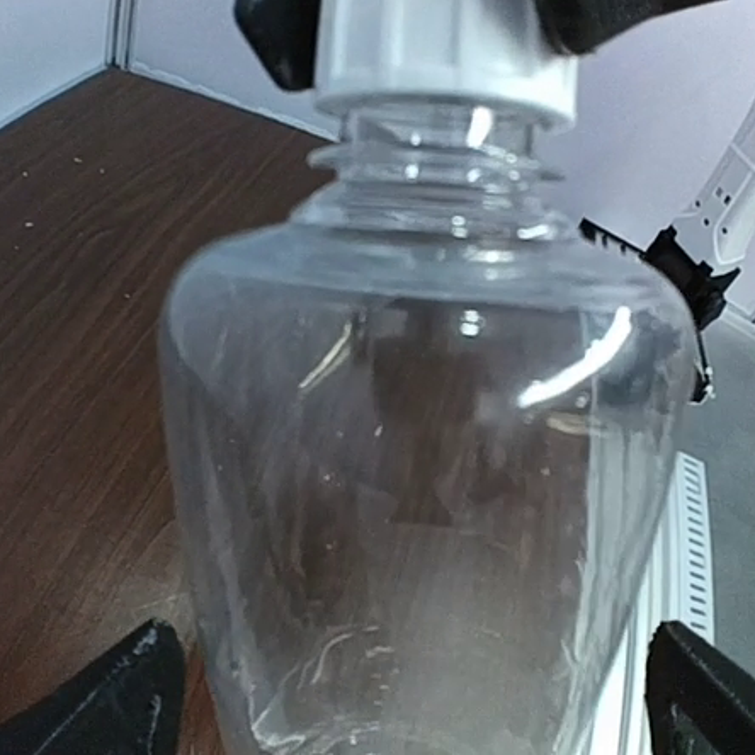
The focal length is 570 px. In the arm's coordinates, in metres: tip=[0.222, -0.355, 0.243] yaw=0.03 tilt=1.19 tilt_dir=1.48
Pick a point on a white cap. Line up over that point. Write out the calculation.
White cap: at (425, 16)
Where the gripper would land: (286, 744)
Error right in the picture ≈ -0.026 m (as if seen from straight overhead; perspective puts the point's pixel right of the landing spot)
Error up in the picture ≈ 0.035 m
Picture right, in the arm's axes = (cos(yaw), sin(yaw)) = (cos(0.03), sin(0.03)) = (1.000, 0.030)
Picture up, in the arm's axes = (-sin(yaw), cos(yaw)) = (-0.030, 1.000)
Move = error right × picture right + error up × picture up = -0.026 × (1.000, 0.030) + 0.035 × (-0.030, 1.000) = (-0.027, 0.034) m
Goal = tip + move = (0.222, -0.355) + (-0.027, 0.034) = (0.195, -0.321) m
Length of the move = √((-0.027)² + 0.034²) = 0.043 m
Lined up already (within 0.02 m)? 0.043 ≥ 0.02, so no
